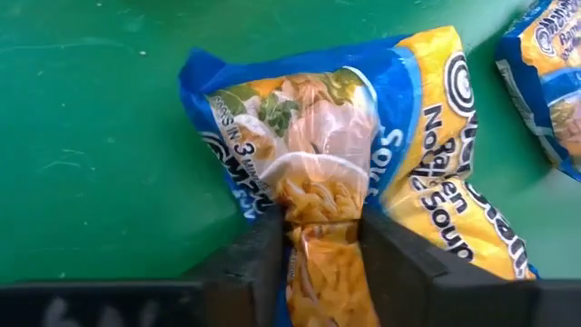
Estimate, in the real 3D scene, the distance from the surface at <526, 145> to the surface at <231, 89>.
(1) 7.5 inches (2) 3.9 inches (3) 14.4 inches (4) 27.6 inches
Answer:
1
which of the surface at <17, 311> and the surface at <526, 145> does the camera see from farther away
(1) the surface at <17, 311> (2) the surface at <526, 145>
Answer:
2
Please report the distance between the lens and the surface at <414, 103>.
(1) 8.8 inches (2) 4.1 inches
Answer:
2
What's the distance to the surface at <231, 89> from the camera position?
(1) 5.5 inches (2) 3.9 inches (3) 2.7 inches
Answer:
2
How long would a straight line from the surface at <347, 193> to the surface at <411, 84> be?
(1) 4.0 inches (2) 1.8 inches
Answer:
2
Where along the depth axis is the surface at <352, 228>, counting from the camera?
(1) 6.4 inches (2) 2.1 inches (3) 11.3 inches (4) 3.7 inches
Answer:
4
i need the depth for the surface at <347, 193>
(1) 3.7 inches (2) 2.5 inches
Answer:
1
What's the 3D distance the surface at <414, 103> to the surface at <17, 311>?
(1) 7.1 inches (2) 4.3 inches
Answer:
2
